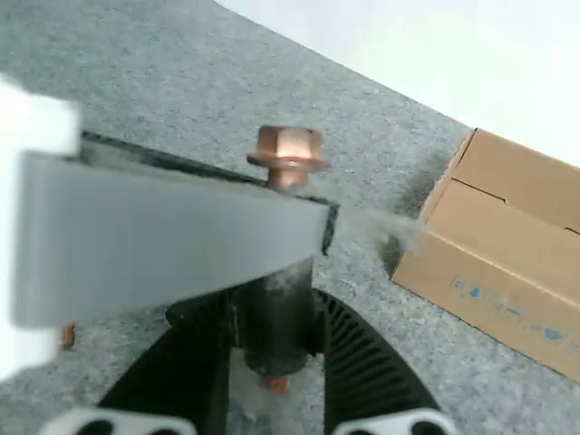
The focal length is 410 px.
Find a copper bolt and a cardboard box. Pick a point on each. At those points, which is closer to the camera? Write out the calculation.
Copper bolt: pixel (286, 149), depth ≈ 9.5 cm
Cardboard box: pixel (510, 204), depth ≈ 34.9 cm
Depths: 9.5 < 34.9
Closer: copper bolt
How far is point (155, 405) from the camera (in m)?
0.078
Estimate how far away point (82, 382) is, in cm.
19.0
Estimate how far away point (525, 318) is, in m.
0.227
